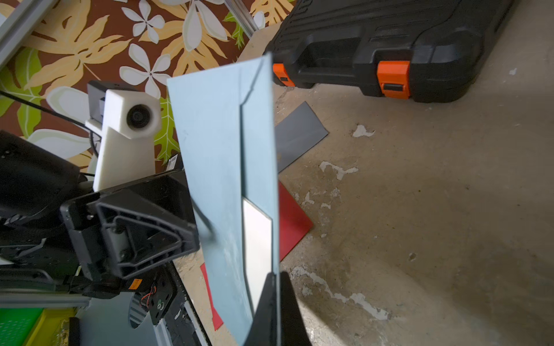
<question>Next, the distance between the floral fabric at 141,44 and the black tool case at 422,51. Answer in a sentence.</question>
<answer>The black tool case at 422,51 lies at a distance from the floral fabric at 141,44 of about 27.3 inches.</answer>
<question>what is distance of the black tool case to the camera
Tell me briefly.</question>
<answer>The depth of the black tool case is 8.1 inches.</answer>
